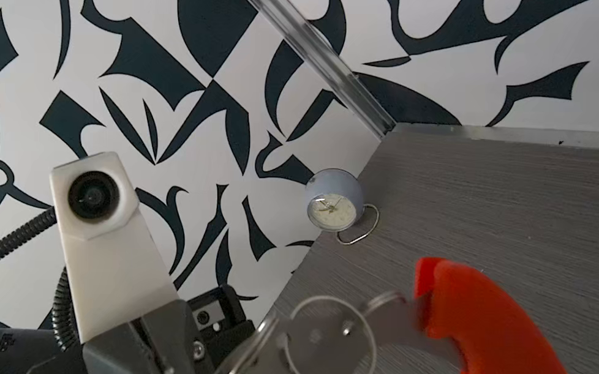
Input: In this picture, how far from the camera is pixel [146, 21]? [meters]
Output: ~0.597 m
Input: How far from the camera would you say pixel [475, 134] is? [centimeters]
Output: ~65.6 cm
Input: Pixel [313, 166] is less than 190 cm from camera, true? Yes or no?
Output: Yes
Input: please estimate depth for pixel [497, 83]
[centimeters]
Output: ~57.5 cm
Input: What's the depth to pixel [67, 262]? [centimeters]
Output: ~16.1 cm
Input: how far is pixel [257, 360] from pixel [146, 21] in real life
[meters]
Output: ~0.612 m
